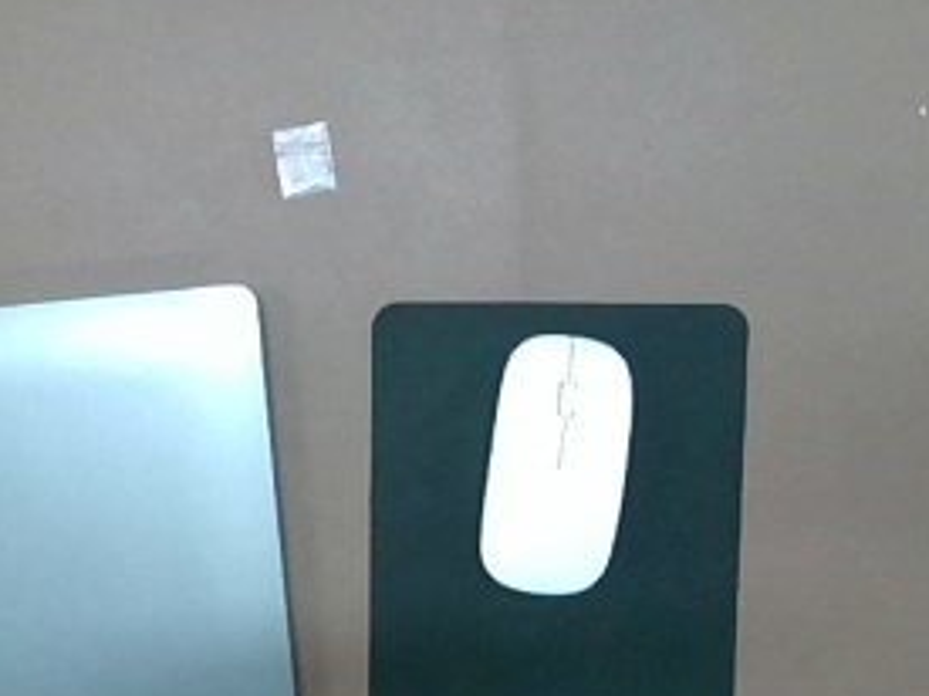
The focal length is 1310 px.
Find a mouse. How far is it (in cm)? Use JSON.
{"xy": [559, 454], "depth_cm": 57.7}
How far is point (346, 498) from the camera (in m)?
0.585
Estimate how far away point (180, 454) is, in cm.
57.5
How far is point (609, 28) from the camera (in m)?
0.558
